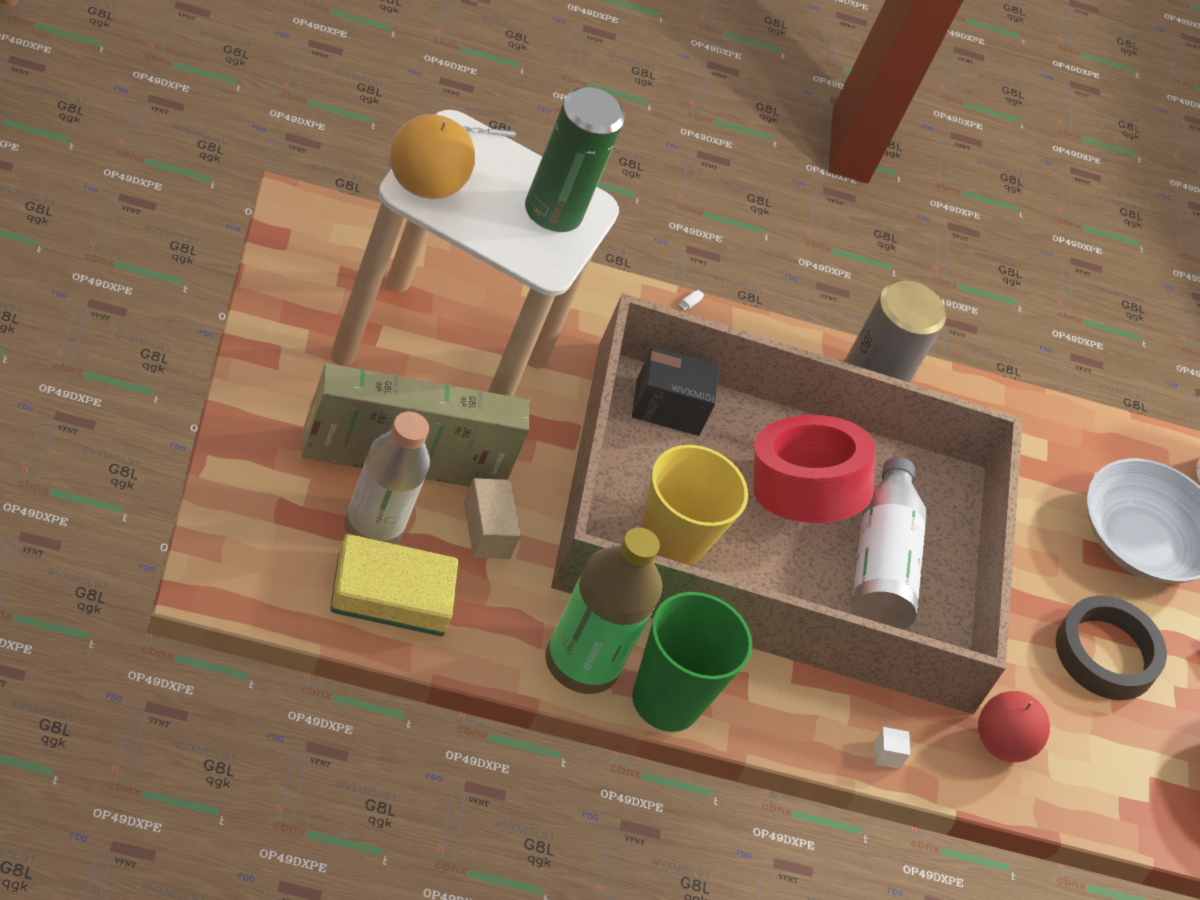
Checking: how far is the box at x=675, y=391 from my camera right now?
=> 2.75 m
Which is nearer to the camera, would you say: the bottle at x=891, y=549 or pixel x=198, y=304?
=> the bottle at x=891, y=549
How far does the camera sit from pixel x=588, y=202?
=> 2.57 m
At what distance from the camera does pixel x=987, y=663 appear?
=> 2.62 m
